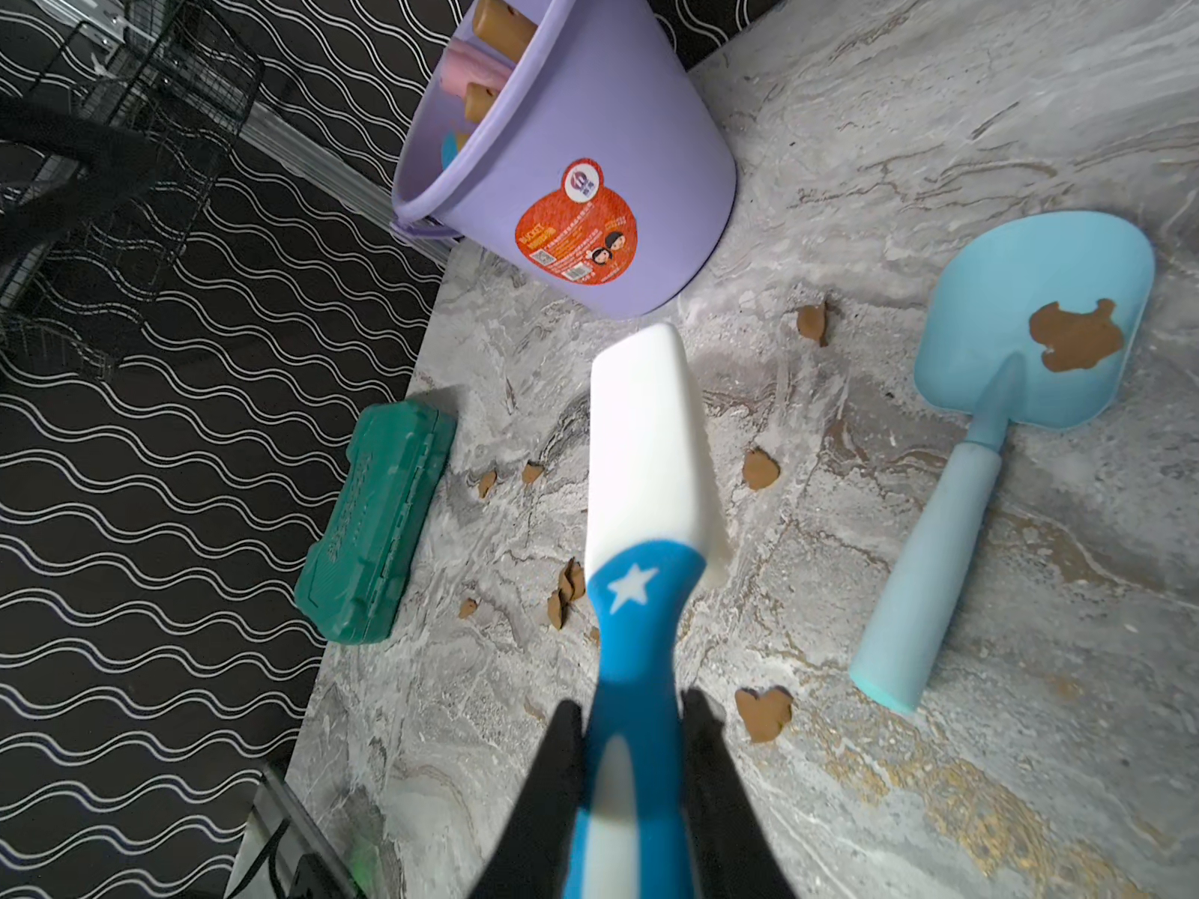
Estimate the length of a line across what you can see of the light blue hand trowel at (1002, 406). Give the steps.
Real size ≈ 20.6 cm
Endpoints: (897, 711), (1069, 212)
Apparent size = √((1069 - 897)² + (711 - 212)²) = 528 px
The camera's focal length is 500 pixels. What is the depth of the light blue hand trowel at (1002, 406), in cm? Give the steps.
Depth = focal length · real size / apparent size = 500 · 20.6 / 528 = 19.5 cm
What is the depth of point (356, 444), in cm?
62.7
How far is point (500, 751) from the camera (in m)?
0.357
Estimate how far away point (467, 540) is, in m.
0.479
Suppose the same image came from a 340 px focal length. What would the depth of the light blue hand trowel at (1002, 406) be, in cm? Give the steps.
Depth = focal length · real size / apparent size = 340 · 20.6 / 528 = 13.3 cm
